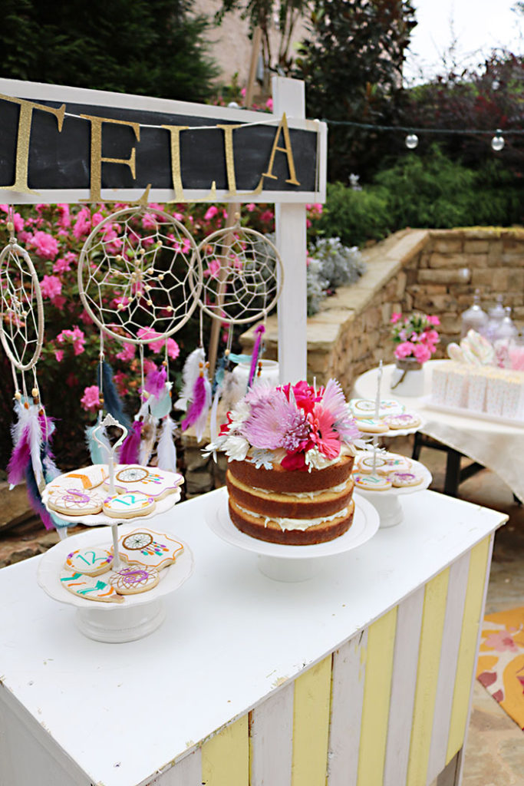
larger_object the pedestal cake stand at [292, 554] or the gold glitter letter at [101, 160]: the pedestal cake stand
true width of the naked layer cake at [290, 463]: 24 cm
